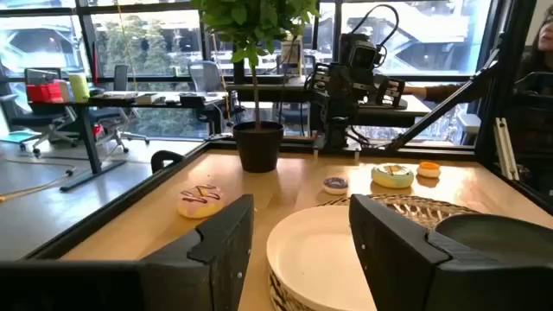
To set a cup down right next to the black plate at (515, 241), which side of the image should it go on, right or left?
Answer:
right
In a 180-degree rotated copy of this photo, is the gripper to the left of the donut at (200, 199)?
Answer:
yes
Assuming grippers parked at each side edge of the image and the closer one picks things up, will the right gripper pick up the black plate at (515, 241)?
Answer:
yes
